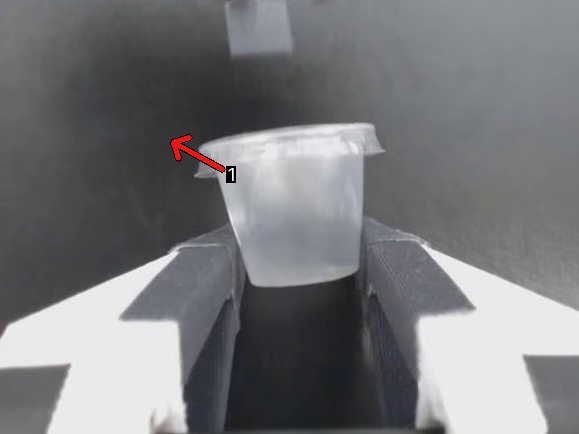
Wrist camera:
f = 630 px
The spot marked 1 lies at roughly 17.0cm from the camera.
